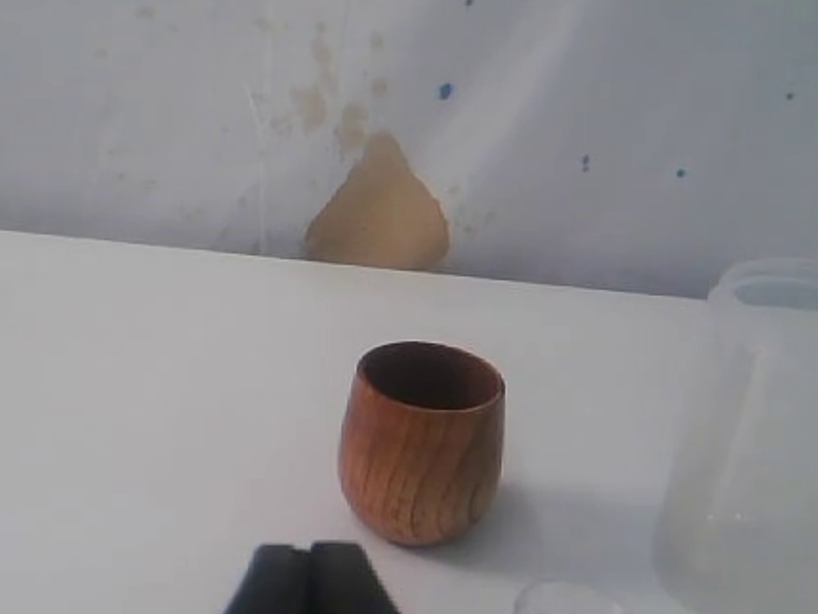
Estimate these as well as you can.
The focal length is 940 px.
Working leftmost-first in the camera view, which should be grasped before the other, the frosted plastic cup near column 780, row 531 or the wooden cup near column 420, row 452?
the wooden cup
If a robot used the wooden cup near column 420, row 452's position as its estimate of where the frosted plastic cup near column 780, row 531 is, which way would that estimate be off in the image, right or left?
left
